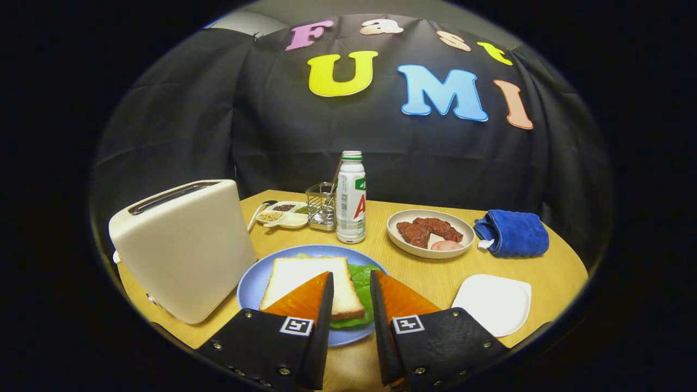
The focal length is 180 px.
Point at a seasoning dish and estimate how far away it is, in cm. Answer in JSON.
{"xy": [283, 214], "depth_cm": 45.6}
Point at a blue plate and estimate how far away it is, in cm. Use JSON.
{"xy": [252, 288], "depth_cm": 18.5}
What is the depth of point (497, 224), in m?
0.294
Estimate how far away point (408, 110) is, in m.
0.561
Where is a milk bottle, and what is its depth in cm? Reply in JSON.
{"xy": [351, 196], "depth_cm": 33.0}
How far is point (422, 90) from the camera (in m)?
0.517
